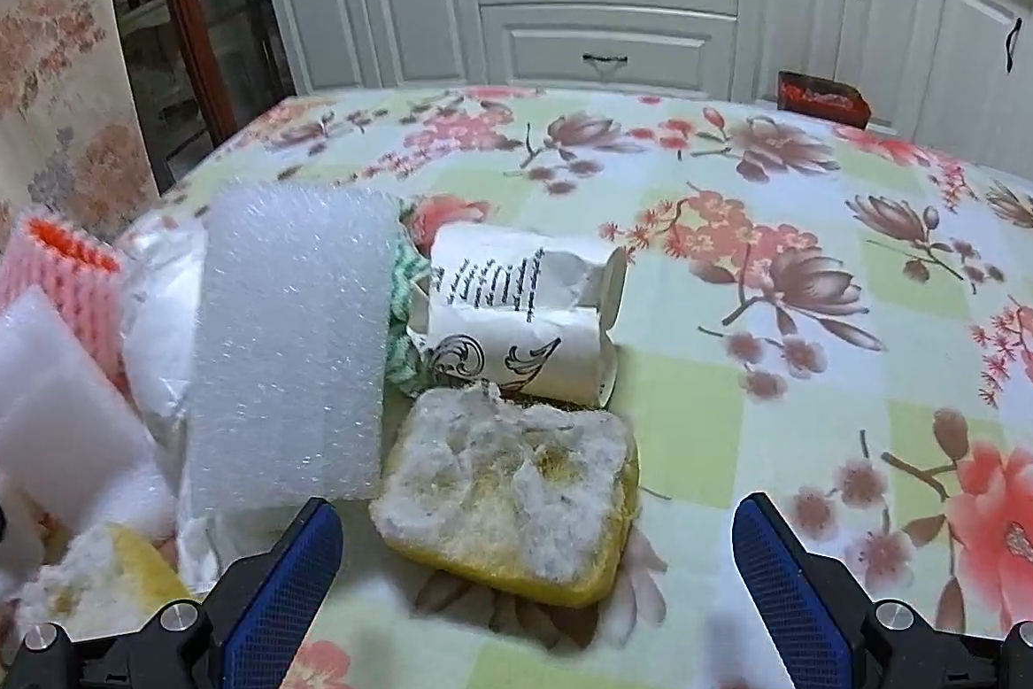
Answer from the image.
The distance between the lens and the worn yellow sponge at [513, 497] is 131 millimetres.
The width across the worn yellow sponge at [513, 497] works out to 64 millimetres.
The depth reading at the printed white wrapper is 152 millimetres.
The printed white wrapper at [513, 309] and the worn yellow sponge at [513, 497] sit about 52 millimetres from each other.
